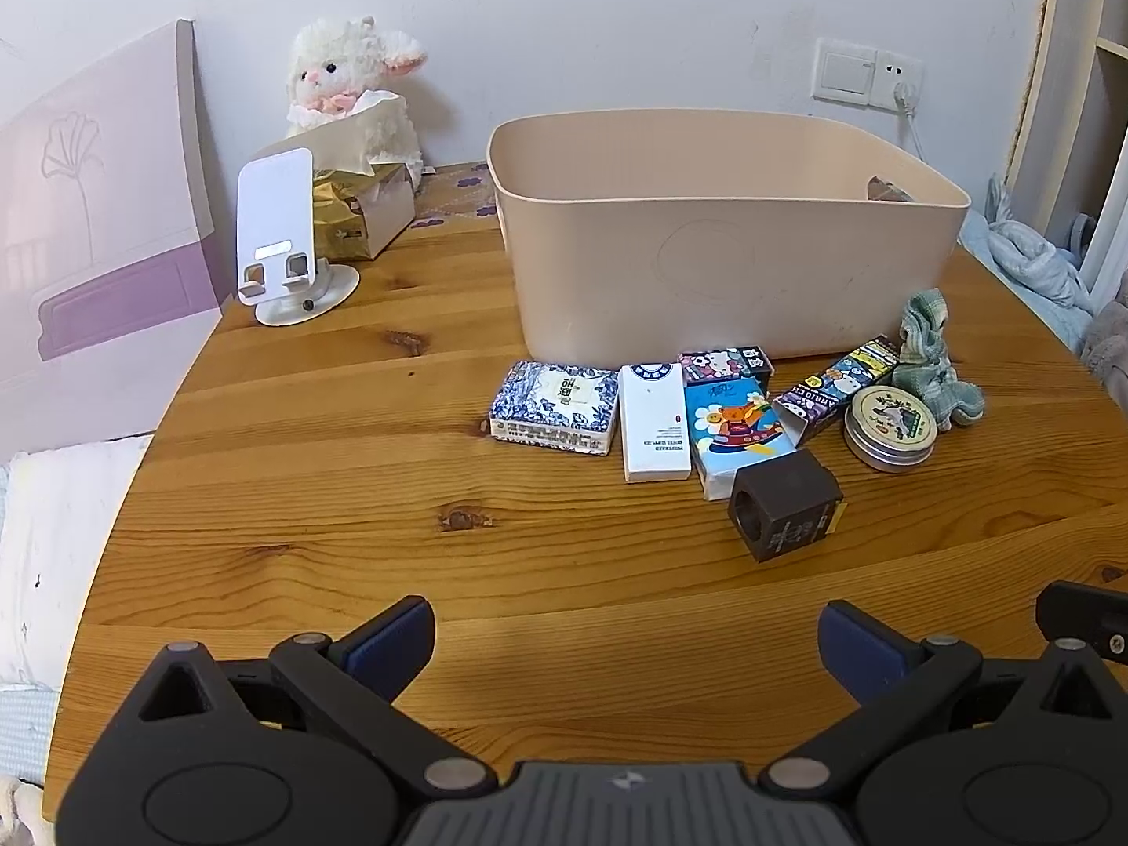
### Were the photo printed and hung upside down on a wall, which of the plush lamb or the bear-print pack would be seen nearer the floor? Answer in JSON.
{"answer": "the plush lamb"}

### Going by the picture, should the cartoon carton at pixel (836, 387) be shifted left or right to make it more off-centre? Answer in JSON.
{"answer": "right"}

